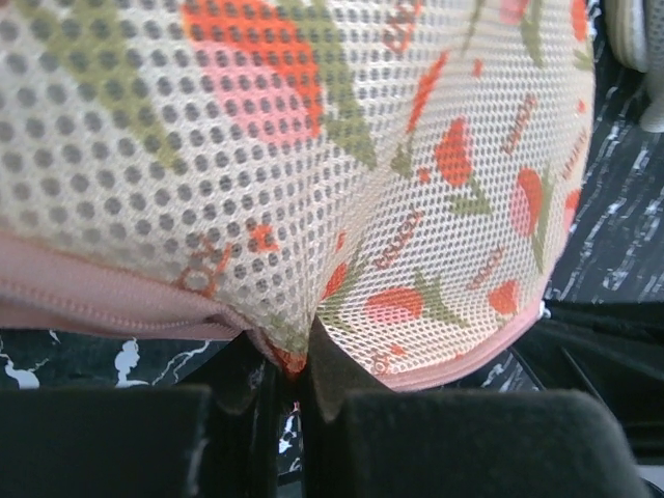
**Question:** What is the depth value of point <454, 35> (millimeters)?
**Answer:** 132 mm.

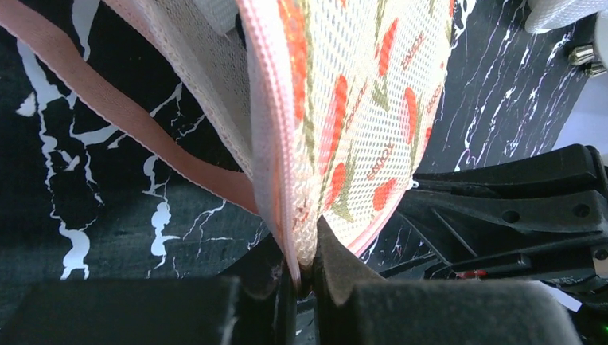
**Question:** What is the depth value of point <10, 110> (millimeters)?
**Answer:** 106 mm.

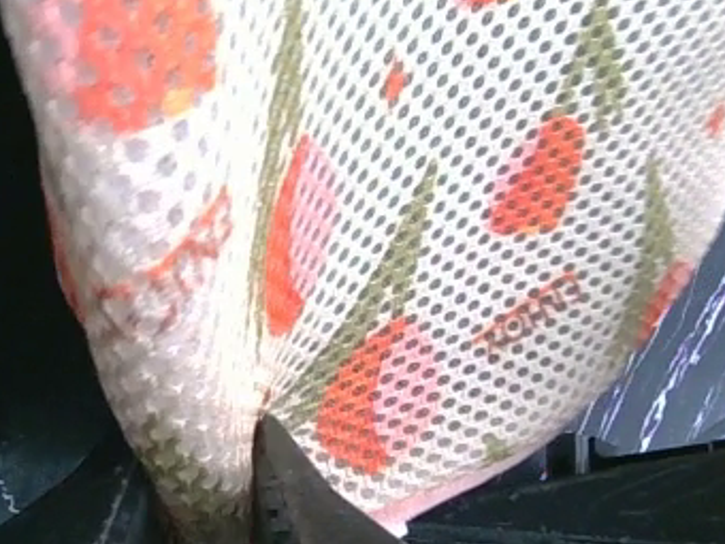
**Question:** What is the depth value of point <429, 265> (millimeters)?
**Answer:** 152 mm.

